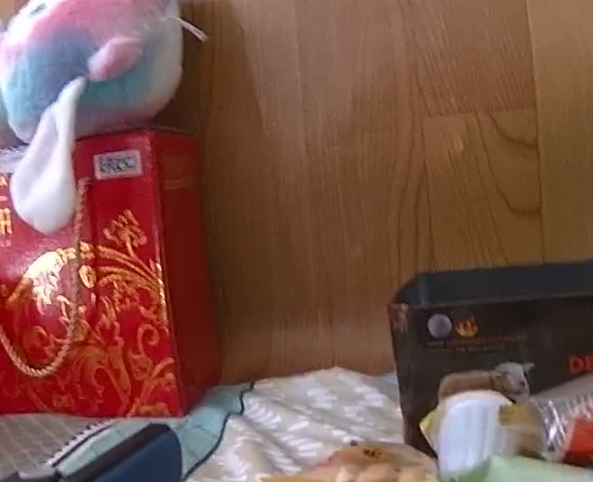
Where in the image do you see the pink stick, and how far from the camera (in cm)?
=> No pink stick in this image.
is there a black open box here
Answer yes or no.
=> Yes.
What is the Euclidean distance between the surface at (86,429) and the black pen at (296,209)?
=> Not visible.
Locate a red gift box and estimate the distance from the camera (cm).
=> (67,277), 44.9 centimetres
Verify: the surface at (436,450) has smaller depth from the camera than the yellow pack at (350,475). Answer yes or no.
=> No.
